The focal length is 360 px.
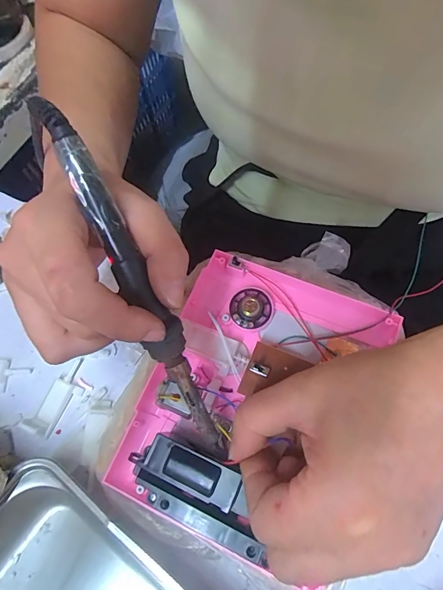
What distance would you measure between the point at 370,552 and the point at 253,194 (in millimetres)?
310

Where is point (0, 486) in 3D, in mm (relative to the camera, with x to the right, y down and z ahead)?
(-126, 109, 206)

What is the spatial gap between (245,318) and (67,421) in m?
0.15

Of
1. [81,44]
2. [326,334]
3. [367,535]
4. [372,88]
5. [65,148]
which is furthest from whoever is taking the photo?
[81,44]

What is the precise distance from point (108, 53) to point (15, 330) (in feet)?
0.81

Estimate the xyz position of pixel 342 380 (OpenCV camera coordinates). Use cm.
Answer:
(5.4, 3.8, 16.1)

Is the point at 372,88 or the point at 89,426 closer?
the point at 372,88

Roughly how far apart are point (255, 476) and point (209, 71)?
23.5 centimetres

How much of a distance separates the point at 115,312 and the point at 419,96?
0.589 ft

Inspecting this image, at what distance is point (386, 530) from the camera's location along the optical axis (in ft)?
0.42

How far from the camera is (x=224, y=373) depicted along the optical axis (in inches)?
9.20

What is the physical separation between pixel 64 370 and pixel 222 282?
0.464 feet

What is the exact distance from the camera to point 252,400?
183 millimetres

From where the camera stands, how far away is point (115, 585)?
0.757 feet

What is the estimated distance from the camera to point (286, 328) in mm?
245

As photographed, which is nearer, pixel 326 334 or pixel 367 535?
pixel 367 535

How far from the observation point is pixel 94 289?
0.15m

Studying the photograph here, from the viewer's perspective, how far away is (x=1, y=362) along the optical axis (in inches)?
11.14

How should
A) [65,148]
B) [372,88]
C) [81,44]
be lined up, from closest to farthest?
[65,148] → [372,88] → [81,44]

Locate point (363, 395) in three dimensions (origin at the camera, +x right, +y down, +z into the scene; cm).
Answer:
(6.0, 4.2, 15.2)

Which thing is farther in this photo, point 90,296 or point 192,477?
point 192,477

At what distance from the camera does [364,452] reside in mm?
136

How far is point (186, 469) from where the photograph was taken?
18.5 centimetres
